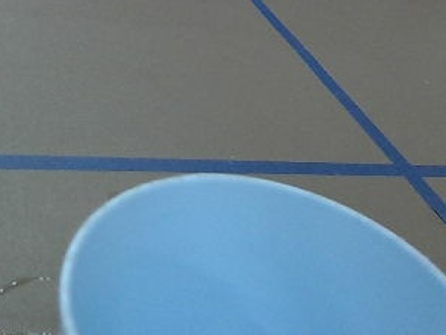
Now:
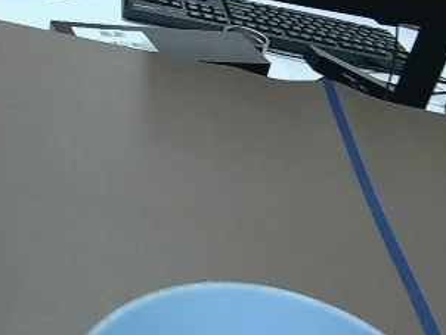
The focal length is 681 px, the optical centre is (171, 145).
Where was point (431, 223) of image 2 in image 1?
[311, 12]
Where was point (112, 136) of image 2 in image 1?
out of view
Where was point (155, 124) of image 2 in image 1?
out of view
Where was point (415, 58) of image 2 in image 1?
out of view
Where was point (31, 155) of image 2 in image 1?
out of view
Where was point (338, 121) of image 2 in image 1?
out of view
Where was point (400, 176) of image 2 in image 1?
out of view
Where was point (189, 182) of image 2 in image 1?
out of view
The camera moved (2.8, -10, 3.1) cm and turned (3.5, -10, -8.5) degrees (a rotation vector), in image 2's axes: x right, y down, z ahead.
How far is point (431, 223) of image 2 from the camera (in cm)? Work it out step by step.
Same point in image 1: (311, 12)
Lens distortion: small
Corrected for the turn = (311, 12) rotated by (-3.5, 10, 8.5) degrees = (455, 81)
Parallax in y = 81 − 223 = -142 px
Pixels from centre = 81 − 145 = -64 px
Depth = (focal length × move down − pixels from centre × move ahead) ÷ parallax = (681 × (-10) − (-64) × 3.1) ÷ (-142) = (-6810 − (-198.4)) ÷ (-142) = -6611.6 ÷ (-142) = 46.6 cm
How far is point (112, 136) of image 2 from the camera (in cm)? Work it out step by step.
Same point in image 1: out of view, so can't triangulate
Depth by eye ≈ 46.5 cm
